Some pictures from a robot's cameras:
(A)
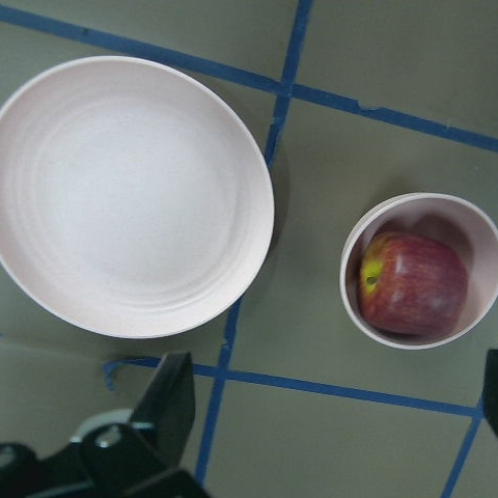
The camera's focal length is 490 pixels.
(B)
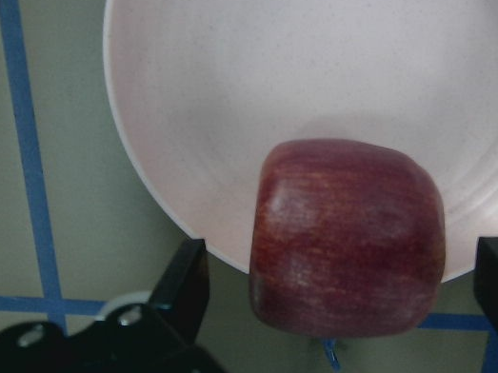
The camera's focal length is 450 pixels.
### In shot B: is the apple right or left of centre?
Right

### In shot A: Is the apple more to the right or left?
Right

